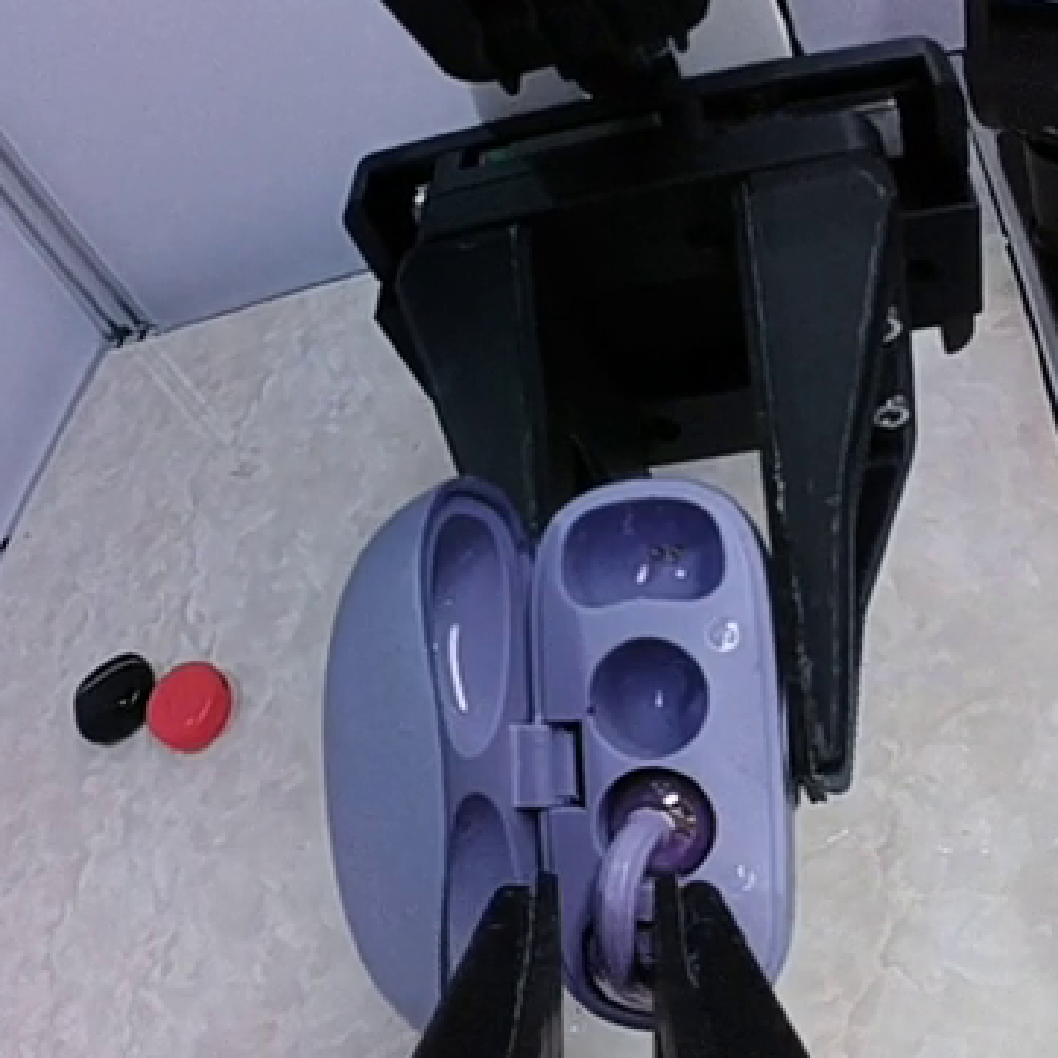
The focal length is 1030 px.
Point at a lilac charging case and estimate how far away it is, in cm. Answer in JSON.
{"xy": [512, 685], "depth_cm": 11.1}
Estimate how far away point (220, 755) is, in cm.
47.7
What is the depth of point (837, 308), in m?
0.13
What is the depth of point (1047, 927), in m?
0.29
